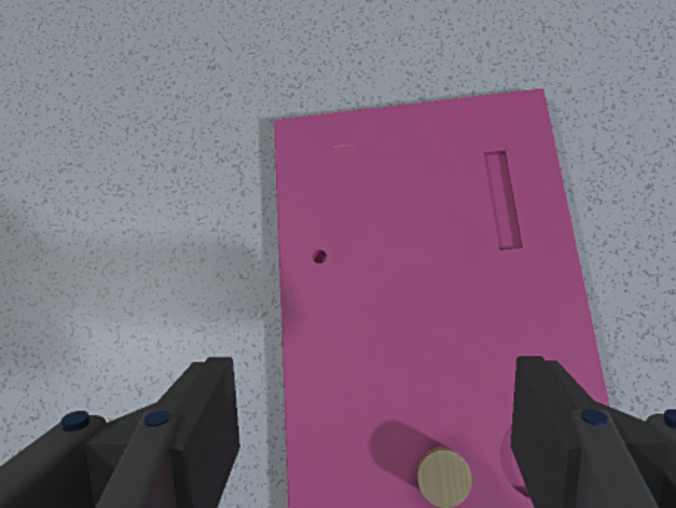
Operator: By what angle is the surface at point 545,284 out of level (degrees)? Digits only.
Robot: 0
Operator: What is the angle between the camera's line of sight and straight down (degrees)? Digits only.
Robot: 17
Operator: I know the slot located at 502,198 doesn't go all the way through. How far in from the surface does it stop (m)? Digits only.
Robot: 0.003
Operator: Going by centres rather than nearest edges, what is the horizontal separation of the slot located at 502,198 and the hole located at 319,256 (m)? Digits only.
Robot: 0.078
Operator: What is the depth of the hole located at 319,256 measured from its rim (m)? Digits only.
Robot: 0.006
